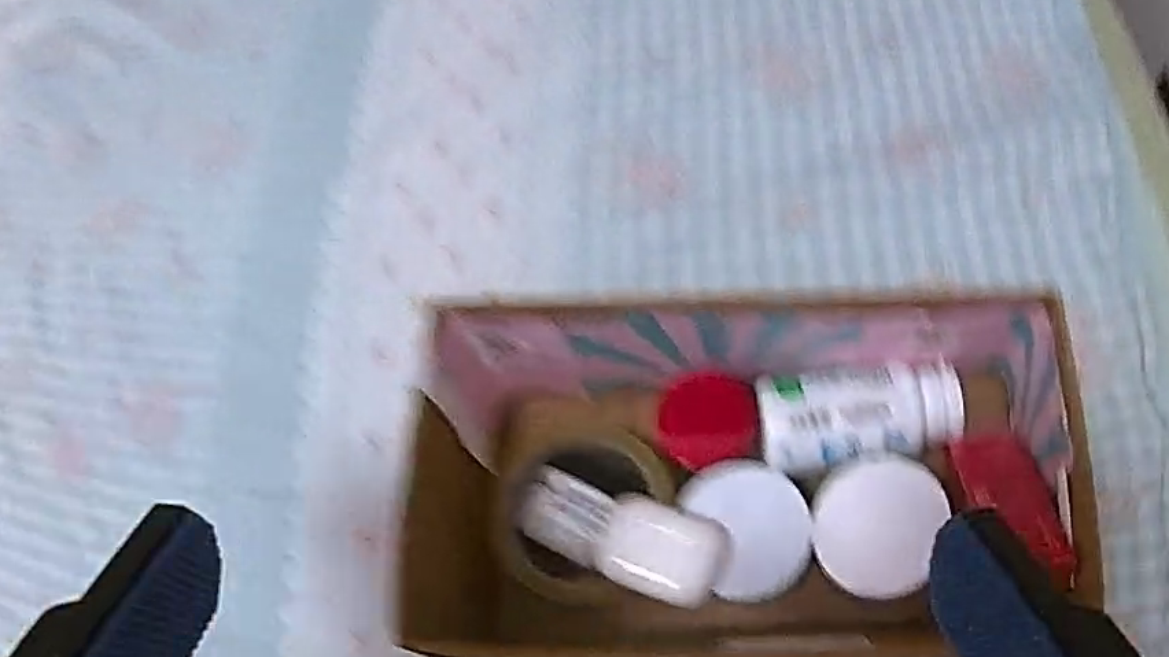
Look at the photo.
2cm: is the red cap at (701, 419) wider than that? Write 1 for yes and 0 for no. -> 1
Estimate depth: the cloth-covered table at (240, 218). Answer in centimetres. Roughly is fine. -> I'd estimate 57cm.
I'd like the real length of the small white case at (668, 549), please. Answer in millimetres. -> I make the small white case at (668, 549) about 100mm.
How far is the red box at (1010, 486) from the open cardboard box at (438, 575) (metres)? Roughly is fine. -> Around 0.27m.
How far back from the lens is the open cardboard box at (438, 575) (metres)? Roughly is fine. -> It's about 0.38m away.
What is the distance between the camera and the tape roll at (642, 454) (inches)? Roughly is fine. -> 16in or so.
